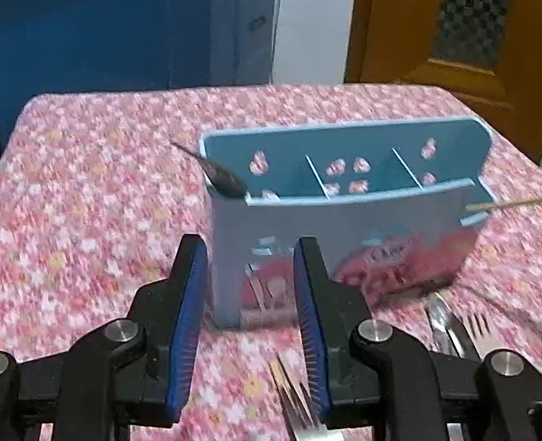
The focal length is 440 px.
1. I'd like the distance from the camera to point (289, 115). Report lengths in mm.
480 mm
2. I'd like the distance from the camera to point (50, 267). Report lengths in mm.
284 mm
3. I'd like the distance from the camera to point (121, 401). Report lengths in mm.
70 mm
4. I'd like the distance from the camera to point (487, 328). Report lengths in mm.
274 mm
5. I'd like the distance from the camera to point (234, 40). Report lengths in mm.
1193 mm
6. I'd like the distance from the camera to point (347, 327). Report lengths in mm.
89 mm
